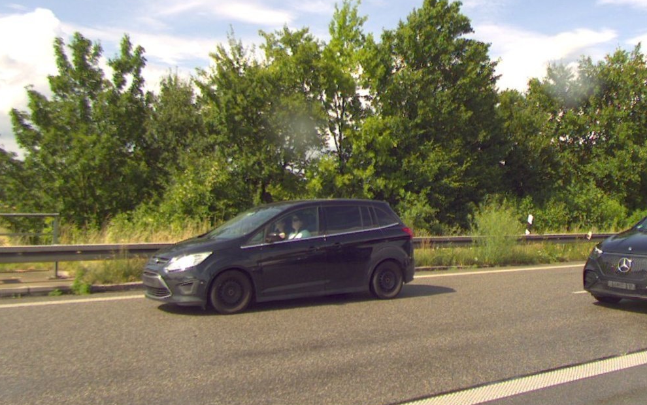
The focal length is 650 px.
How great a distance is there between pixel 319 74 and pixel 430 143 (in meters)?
4.47

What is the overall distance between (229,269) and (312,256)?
4.37 feet

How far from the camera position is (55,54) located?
2056 centimetres

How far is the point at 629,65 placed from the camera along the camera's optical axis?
3098 cm

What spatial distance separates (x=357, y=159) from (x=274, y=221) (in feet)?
38.6

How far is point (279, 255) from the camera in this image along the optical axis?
9.48 m

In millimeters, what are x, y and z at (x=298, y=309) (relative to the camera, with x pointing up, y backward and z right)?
(-1491, -9448, -348)

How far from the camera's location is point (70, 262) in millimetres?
13656

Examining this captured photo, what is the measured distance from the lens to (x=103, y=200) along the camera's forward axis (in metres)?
19.7

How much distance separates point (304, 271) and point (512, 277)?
5.93 m

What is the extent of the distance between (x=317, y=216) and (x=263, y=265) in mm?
1438

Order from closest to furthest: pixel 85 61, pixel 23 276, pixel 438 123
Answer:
pixel 23 276 → pixel 85 61 → pixel 438 123

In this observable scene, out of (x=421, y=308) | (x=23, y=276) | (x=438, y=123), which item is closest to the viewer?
(x=421, y=308)

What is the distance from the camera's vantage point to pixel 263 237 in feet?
31.2

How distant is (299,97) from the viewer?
805 inches

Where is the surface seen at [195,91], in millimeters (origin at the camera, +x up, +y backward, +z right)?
(3029, -18845, -3608)

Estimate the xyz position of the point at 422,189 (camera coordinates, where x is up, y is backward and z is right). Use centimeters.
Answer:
(41, -2119, 329)

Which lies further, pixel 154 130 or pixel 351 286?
pixel 154 130

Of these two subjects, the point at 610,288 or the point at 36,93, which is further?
the point at 36,93

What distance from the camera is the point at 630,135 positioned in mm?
31693

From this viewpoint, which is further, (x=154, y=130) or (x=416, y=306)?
(x=154, y=130)

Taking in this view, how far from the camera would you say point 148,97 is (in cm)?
2069

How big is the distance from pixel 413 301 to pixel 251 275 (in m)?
2.54
